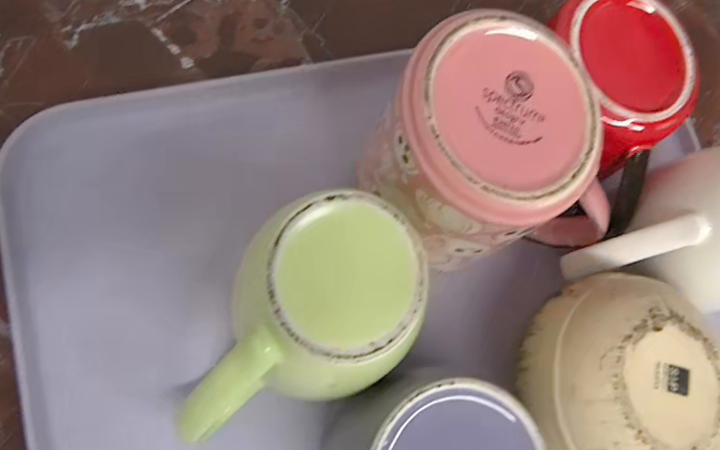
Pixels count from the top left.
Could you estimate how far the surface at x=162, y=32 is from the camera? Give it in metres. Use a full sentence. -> In camera coordinates, the surface at x=162, y=32 has a depth of 0.346 metres.
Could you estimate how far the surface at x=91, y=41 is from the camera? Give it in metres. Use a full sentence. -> In camera coordinates, the surface at x=91, y=41 has a depth of 0.339 metres.
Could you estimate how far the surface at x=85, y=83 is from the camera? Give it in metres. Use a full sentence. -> In camera coordinates, the surface at x=85, y=83 has a depth of 0.334 metres.
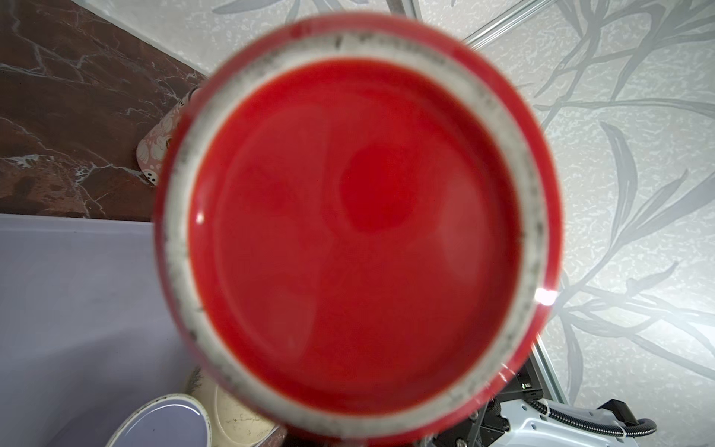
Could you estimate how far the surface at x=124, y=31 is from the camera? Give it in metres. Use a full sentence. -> In camera coordinates, the surface at x=124, y=31 has a depth of 0.362 metres.
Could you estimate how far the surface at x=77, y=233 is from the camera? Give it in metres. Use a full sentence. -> In camera coordinates, the surface at x=77, y=233 has a depth of 0.242 metres.
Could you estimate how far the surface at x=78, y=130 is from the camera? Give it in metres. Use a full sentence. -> In camera coordinates, the surface at x=78, y=130 has a depth of 0.273 metres.
